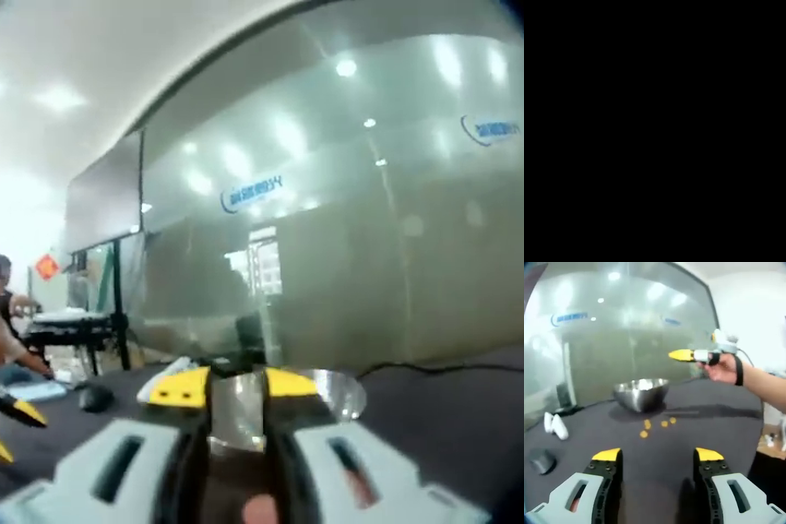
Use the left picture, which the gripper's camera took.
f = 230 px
- camera-to-desk seen at column 75, row 322 distance: 53.8 centimetres
- Distance (the desk seen at column 75, row 322, the spot at pixel column 152, row 245): 57.7 centimetres
- the spot at pixel column 152, row 245 vs the spot at pixel column 54, row 230 closest: the spot at pixel column 152, row 245
